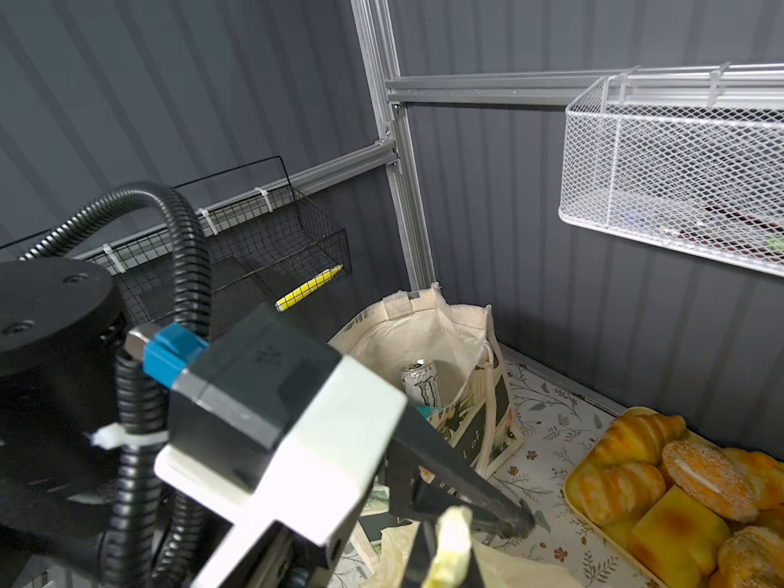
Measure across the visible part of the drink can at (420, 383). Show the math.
True size: about 6.7 cm
Endpoints: (416, 361), (424, 405)
Size in the image = sqrt((424 - 416)^2 + (405 - 361)^2) = 45 px
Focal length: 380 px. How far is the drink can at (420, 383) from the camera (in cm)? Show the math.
Depth = focal length * true size / size in the image = 380 * 6.7 / 45 = 56.6 cm
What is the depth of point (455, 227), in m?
0.78
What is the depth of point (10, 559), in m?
0.15
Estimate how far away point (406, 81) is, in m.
0.64
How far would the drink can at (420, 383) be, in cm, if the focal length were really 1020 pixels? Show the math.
Depth = focal length * true size / size in the image = 1020 * 6.7 / 45 = 151.9 cm
